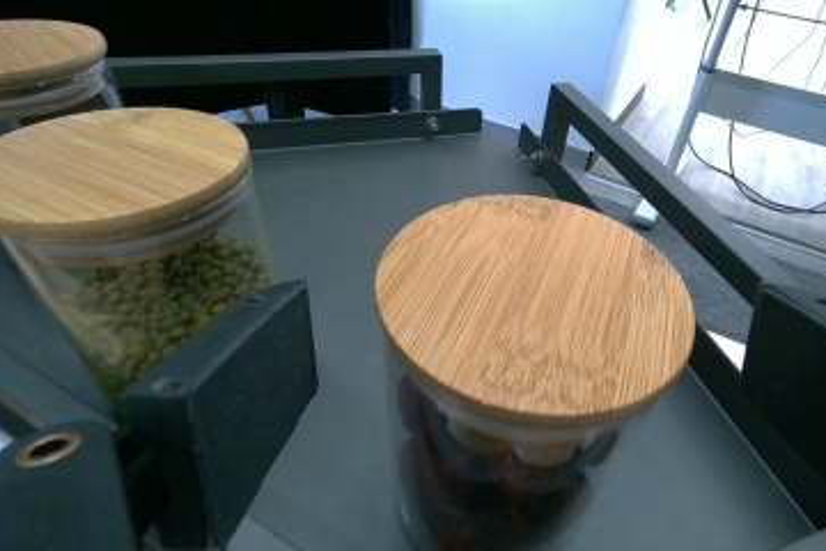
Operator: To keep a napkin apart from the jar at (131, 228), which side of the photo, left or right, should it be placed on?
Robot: right
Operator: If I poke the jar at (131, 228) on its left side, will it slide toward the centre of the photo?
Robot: yes
